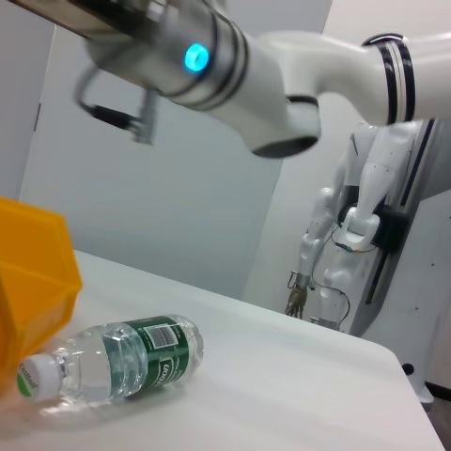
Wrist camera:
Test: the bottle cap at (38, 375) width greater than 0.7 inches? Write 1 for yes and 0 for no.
1

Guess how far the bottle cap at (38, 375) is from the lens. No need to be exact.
41 centimeters

